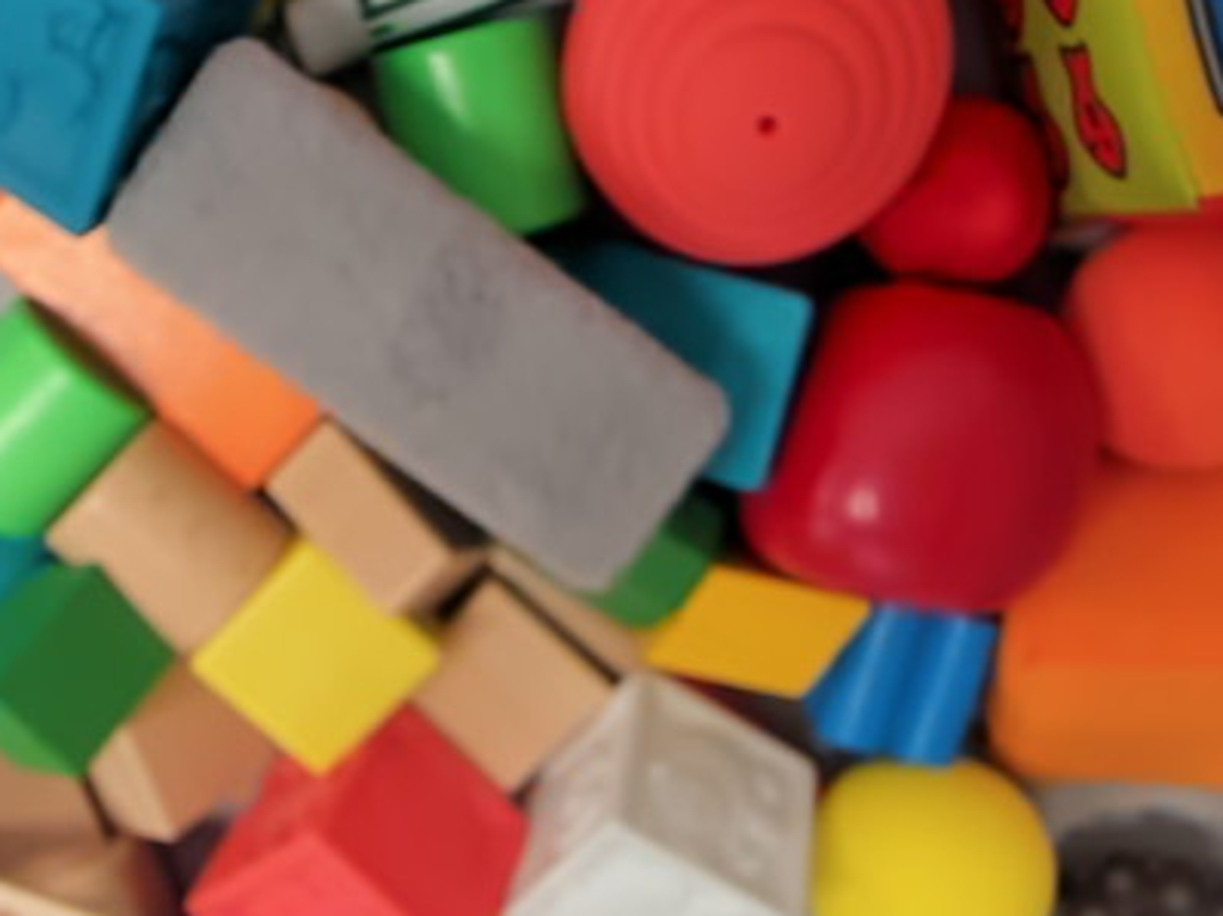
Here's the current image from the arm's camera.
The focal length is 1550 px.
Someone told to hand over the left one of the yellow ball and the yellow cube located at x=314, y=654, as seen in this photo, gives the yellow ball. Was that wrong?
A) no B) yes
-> B
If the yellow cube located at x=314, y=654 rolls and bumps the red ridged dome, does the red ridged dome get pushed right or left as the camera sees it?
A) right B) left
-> A
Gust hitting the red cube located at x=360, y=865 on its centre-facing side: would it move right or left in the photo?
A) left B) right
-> A
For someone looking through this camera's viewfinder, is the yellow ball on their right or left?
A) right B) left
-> A
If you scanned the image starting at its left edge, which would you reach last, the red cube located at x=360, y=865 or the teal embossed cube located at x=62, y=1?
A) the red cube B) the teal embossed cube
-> A
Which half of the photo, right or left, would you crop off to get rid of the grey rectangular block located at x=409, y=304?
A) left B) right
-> A
